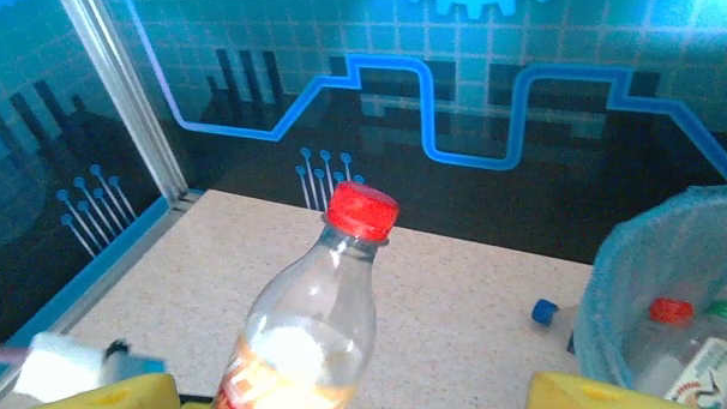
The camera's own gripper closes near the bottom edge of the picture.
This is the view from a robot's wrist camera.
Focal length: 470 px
<question>Estimate the distance from the camera to the red cap.</question>
<answer>38.0 cm</answer>
<question>Along the approach direction, how far is the bin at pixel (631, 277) past the fingertips?</question>
<answer>22.9 cm</answer>
<question>quick check: the red cap left or right of the tool tip</question>
<answer>right</answer>
